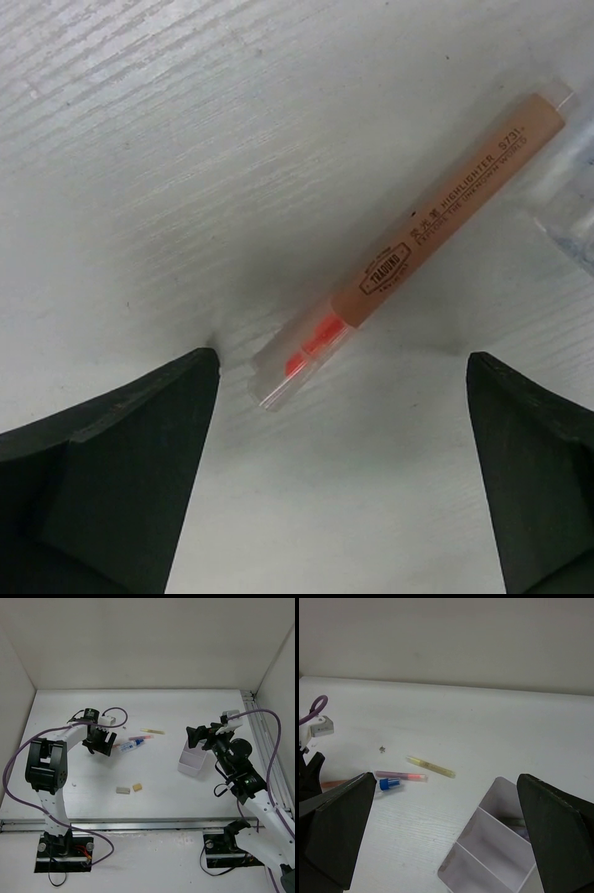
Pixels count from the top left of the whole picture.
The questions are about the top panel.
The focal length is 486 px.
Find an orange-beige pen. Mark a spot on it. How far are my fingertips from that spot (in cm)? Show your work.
Where the fingertips would meet: at (339, 359), depth ≈ 14.9 cm
Orange-beige pen: at (443, 229), depth ≈ 13.0 cm
Ahead = object depth - fingertip depth = 13.0 - 14.9 = -1.9 cm
Right of the fingertips ≈ 2.9 cm
Down from the fingertips ≈ -3.7 cm
Straight-line distance = √(ahead² + right² + down²) = √((-1.9)² + 2.9² + (-3.7)²) = 5.1 cm
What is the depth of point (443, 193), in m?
0.127
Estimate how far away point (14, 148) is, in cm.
11.8
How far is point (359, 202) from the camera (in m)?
0.129
